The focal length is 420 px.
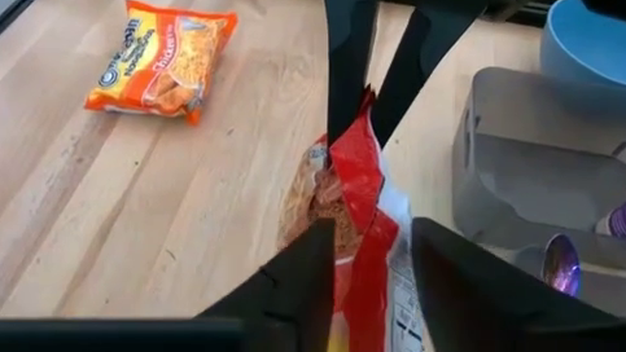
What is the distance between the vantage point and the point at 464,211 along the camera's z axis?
341 mm

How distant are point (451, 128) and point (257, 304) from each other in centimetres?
39.4

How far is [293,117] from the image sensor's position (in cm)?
42.3

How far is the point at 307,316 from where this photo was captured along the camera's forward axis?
2.53 inches

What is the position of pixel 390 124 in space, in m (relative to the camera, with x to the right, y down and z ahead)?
(0.023, -0.015, 0.121)

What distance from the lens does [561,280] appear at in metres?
0.271

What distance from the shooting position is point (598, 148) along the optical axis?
40.2 centimetres

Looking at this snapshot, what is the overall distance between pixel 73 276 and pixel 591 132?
48.3 cm

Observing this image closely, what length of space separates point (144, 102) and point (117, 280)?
16.3cm

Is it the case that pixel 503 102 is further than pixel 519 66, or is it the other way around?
pixel 519 66

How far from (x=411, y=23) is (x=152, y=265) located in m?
0.293

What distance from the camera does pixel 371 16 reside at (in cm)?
11.4

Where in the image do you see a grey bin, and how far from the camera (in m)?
(563, 187), 0.385 m

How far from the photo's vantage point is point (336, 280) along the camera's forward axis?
10.7cm

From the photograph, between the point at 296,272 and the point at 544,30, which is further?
the point at 544,30

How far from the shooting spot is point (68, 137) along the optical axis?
401 mm

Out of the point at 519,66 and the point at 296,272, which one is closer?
the point at 296,272

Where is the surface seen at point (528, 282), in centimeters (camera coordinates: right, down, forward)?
(3.6, 1.8, 6.8)
